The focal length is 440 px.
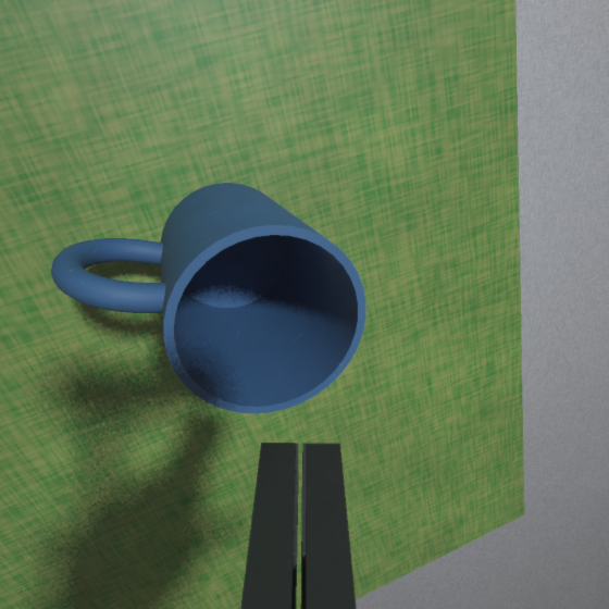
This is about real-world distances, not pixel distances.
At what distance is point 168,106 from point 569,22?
4.033ft

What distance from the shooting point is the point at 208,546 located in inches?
11.73

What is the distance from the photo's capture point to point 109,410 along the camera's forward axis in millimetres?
238

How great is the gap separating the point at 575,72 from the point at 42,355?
1329 millimetres

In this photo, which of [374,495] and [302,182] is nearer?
[302,182]

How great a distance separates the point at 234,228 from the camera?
0.131 metres

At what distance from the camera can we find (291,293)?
0.704 feet

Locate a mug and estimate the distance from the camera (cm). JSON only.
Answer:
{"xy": [239, 302], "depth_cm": 23.3}

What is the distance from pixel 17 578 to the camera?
0.858 feet

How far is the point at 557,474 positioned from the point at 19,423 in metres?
1.995

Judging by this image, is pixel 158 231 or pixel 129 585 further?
pixel 129 585

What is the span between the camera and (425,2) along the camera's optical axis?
208mm

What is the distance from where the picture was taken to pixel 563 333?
4.716 ft

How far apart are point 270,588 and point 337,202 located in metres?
0.190

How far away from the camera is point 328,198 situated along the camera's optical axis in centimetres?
23.0

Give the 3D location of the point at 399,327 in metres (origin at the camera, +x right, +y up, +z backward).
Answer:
(0.060, -0.015, -0.276)

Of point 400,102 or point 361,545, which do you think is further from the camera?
point 361,545

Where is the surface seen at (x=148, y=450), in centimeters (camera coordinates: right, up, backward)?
(-9.1, -8.5, -25.5)
